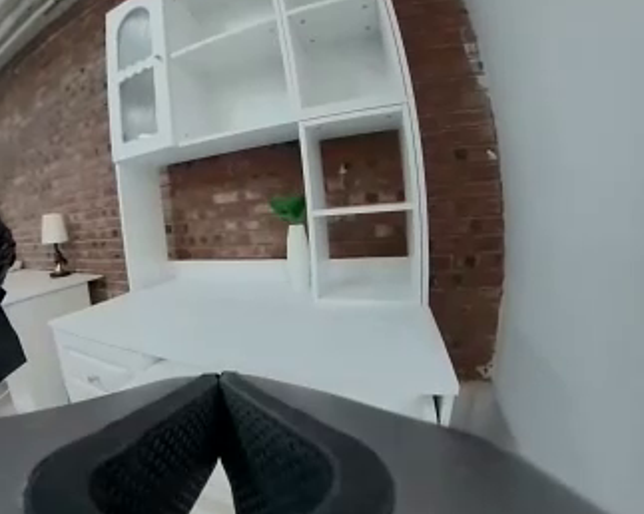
Query: Would you say pixel x=178, y=259 is behind pixel x=246, y=355, depth-wise, from the camera's view?
Result: yep
Query: Would you say pixel x=427, y=150 sits under 50 cm away from the camera?
Result: nope
Query: Tell me the distance from the viewpoint to pixel x=190, y=339.
Result: 64.6 cm
Query: What is the depth value of pixel x=26, y=134?
Result: 133.4 cm
Query: Any idea how far pixel x=190, y=339 is from pixel x=427, y=150?
Result: 95.5 cm
